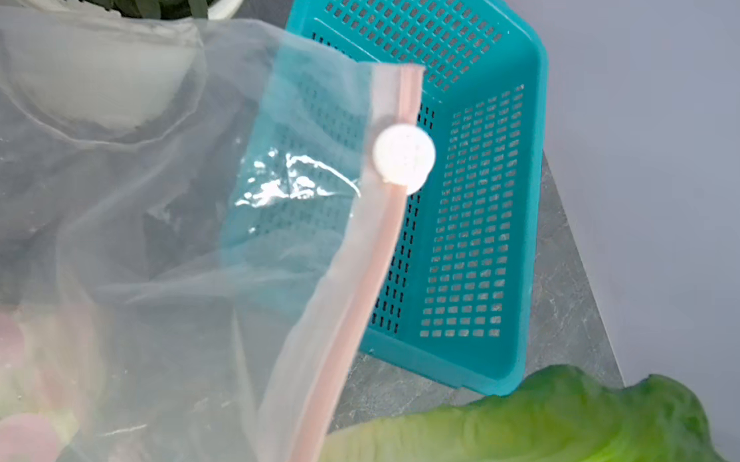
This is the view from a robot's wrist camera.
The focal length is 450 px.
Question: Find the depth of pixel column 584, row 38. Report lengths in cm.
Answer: 67.0 cm.

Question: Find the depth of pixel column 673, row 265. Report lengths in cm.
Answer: 63.9 cm.

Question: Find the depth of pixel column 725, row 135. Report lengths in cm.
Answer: 59.1 cm.

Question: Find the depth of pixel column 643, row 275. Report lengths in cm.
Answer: 66.3 cm.

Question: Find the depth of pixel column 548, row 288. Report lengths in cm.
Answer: 61.1 cm.

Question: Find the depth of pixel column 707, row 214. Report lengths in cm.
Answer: 61.2 cm.

